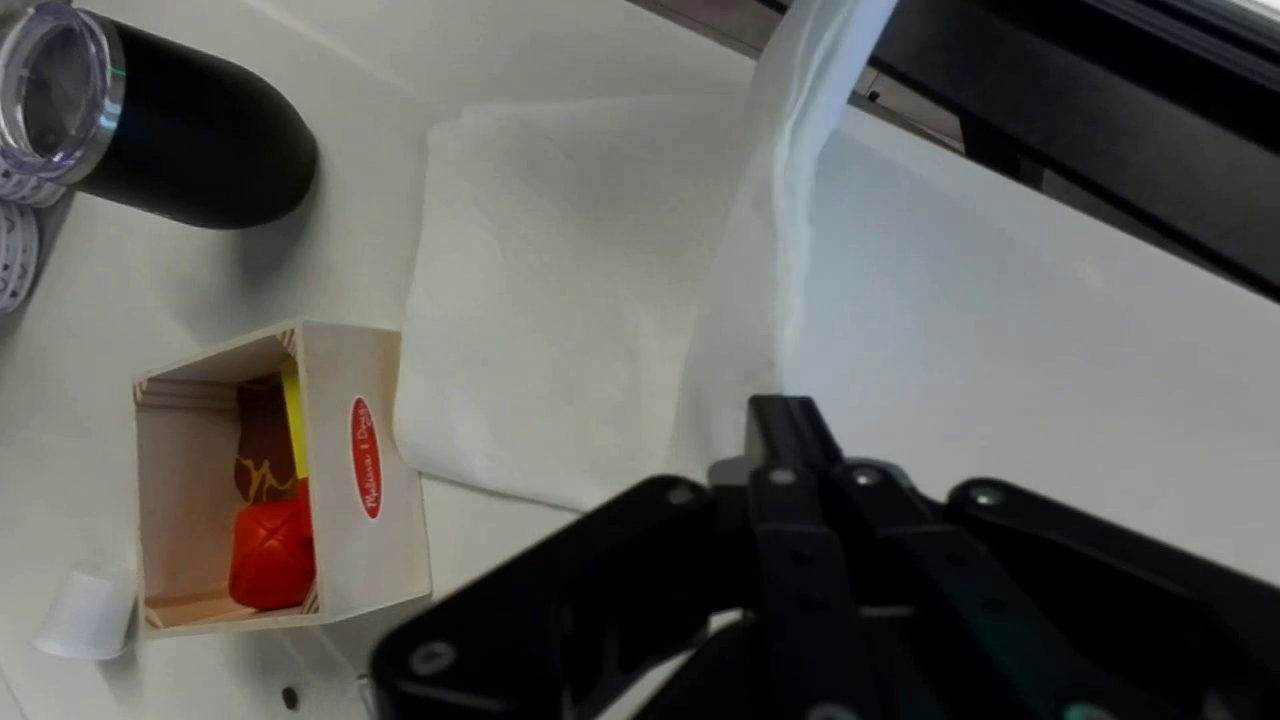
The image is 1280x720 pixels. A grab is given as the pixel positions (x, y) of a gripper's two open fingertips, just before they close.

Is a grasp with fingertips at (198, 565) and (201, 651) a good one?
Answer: No

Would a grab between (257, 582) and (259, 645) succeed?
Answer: Yes

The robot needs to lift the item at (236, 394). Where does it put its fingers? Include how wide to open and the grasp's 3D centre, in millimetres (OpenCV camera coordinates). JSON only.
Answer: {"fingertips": [[275, 567], [276, 660]], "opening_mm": 44, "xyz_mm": [-179, 122, 356]}

